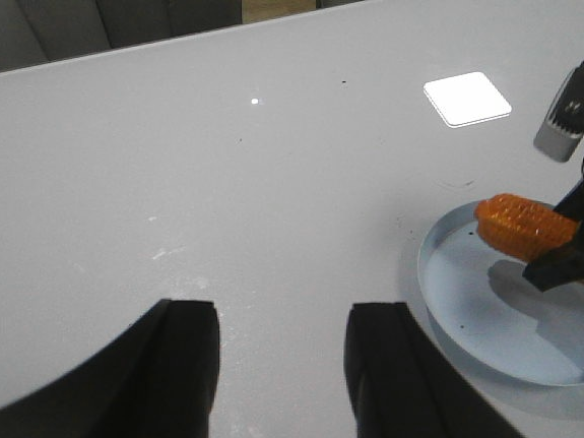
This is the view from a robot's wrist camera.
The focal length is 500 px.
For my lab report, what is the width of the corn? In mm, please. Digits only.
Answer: 43
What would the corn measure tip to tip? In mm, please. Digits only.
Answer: 67
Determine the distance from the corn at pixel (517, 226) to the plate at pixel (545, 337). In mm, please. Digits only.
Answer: 111
